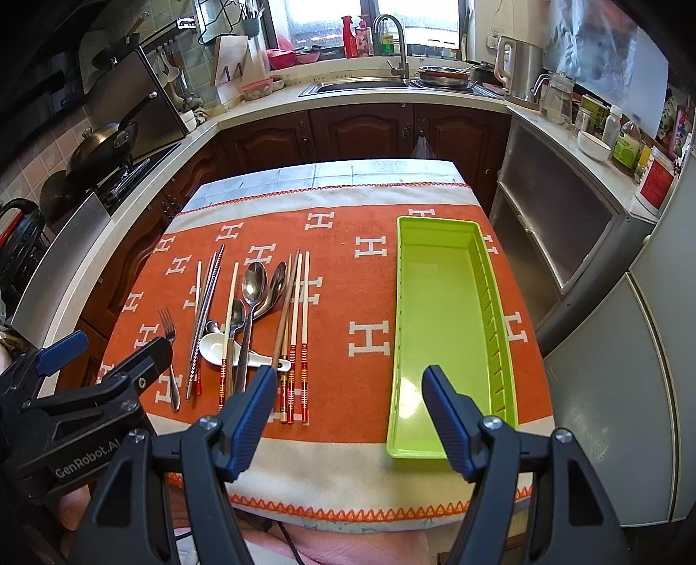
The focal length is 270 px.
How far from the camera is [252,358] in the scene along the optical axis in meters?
0.289

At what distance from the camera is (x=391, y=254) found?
0.374 meters

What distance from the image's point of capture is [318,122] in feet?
2.552

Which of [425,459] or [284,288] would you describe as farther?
[284,288]

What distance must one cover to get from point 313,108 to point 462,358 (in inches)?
34.77

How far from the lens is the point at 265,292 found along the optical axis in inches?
13.60

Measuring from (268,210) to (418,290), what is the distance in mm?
322

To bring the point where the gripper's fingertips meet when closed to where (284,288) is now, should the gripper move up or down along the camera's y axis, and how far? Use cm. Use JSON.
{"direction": "up", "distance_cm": 5.1}

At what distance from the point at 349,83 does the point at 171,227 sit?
1014 mm

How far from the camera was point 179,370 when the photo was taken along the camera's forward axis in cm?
29.3

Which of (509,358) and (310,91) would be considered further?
(310,91)

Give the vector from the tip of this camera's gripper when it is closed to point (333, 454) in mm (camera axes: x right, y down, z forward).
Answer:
(-16, 114, 97)

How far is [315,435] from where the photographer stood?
0.240 m

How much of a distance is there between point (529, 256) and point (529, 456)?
907 millimetres

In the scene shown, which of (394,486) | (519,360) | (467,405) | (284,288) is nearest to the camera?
(467,405)

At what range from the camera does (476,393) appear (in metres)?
0.243

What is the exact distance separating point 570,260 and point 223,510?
2.585ft

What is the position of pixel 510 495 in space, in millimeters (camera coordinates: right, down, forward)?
(43, 52, 46)

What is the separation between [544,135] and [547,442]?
82.4 cm

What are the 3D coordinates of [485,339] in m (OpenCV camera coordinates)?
(0.158, 0.046, 0.278)

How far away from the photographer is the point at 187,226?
1.596 feet

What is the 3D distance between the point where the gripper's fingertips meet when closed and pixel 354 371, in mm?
154

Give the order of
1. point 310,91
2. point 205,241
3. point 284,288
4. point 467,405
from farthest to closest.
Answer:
1. point 310,91
2. point 205,241
3. point 284,288
4. point 467,405

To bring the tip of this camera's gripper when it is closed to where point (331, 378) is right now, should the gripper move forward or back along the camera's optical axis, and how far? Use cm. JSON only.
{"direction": "forward", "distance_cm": 14.6}

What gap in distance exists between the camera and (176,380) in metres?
0.284

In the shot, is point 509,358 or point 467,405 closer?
point 467,405

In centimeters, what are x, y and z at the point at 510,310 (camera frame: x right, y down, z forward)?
(20.8, 1.4, 29.8)
